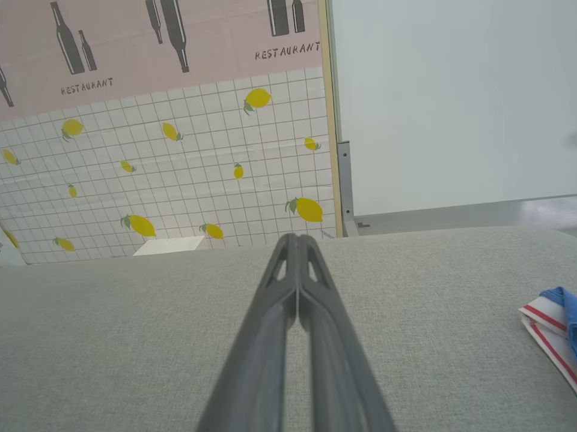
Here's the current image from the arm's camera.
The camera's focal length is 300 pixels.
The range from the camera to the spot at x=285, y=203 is 96.5 centimetres.
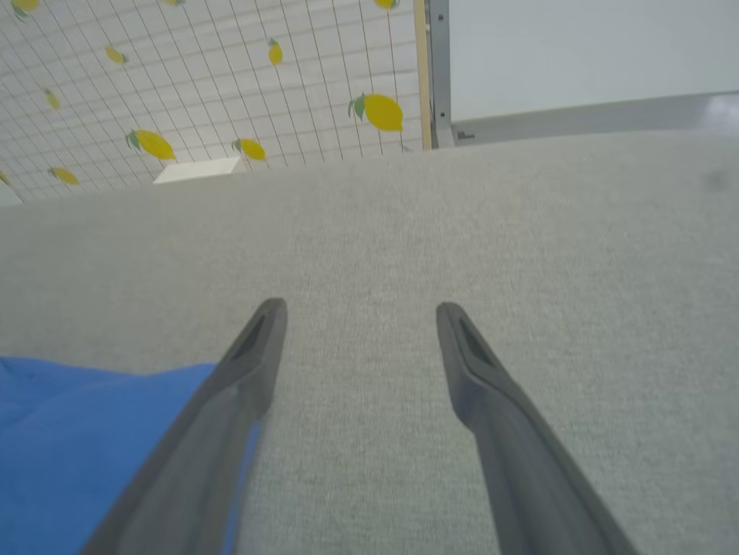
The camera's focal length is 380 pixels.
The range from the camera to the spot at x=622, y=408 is 18.9 centimetres.
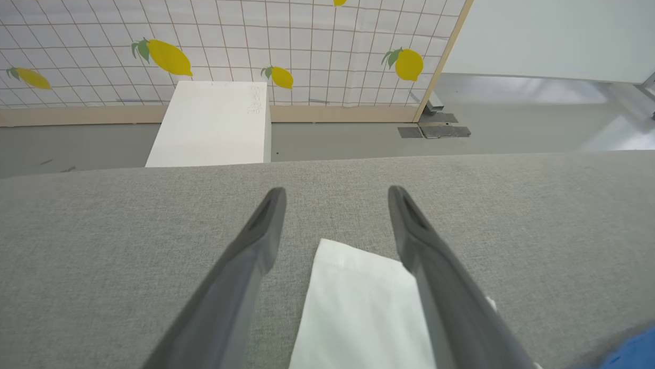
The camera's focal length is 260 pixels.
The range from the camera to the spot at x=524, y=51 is 89.2 centimetres.
